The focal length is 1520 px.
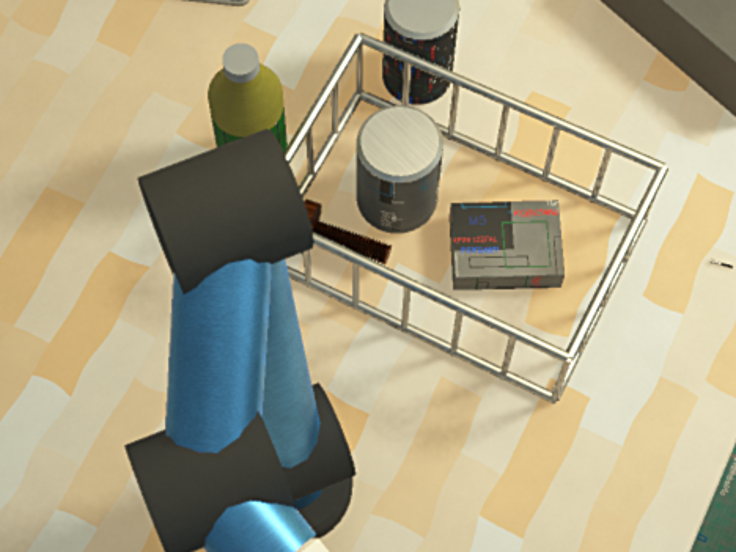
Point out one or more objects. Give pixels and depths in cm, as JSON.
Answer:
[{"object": "can", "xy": [420, 35], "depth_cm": 132.3}, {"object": "box", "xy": [507, 246], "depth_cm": 134.4}]

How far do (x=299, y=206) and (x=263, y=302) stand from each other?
0.220ft

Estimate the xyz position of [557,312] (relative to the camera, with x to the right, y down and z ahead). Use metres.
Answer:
(0.166, 0.032, 1.351)

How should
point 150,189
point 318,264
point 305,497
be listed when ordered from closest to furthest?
point 150,189 < point 305,497 < point 318,264

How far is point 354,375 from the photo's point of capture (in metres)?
1.33

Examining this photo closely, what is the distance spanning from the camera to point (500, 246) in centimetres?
134.4

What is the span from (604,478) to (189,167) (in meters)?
0.54

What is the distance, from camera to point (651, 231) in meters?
1.38

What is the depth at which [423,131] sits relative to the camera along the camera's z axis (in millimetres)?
1297

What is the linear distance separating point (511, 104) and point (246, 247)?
0.47 metres

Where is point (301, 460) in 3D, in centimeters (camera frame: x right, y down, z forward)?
(-5.0, 13.9, 114.9)

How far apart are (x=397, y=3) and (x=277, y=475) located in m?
0.55

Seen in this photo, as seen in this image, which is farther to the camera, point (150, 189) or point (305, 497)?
point (305, 497)

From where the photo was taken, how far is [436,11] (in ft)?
4.37

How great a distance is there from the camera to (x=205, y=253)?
899mm

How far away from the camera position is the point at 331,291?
4.415ft

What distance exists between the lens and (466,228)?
4.431 ft
